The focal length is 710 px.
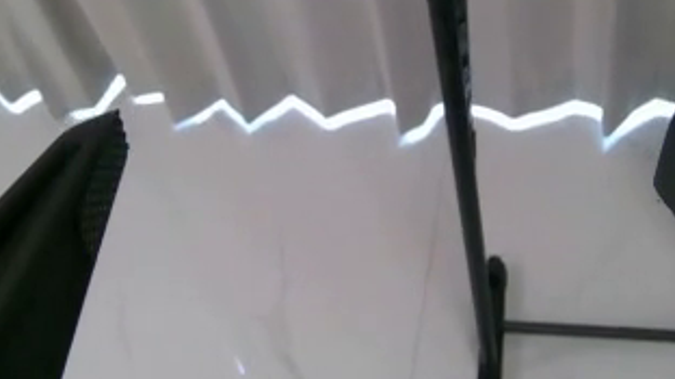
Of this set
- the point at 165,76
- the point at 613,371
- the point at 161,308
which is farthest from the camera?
the point at 165,76

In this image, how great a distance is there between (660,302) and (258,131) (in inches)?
34.41

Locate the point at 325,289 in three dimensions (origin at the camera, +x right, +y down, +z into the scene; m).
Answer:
(-0.023, 0.177, 1.271)

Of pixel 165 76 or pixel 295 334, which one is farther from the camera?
pixel 165 76

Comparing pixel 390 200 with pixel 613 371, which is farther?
pixel 390 200

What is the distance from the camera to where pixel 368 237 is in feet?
4.373

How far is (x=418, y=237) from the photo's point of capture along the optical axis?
131.5 centimetres

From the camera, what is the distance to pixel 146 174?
1.539m

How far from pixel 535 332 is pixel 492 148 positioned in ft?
1.373

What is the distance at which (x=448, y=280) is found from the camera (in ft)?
4.087

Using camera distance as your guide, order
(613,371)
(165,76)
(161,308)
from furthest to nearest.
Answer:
(165,76) > (161,308) > (613,371)

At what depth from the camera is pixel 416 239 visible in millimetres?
1312

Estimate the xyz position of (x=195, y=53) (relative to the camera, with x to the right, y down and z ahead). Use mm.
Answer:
(-323, -310, 1580)

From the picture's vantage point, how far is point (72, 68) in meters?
1.593

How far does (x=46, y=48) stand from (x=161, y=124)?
0.301 metres

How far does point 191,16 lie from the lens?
1.514 meters

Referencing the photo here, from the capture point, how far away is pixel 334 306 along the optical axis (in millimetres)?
1245

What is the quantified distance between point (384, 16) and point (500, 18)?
0.230 metres

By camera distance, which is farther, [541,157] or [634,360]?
[541,157]

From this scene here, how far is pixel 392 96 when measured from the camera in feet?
4.906

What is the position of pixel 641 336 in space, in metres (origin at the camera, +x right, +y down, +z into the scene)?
(0.476, 0.230, 1.114)

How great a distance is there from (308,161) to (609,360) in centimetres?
69.8

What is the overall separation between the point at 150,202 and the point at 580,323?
2.876 ft
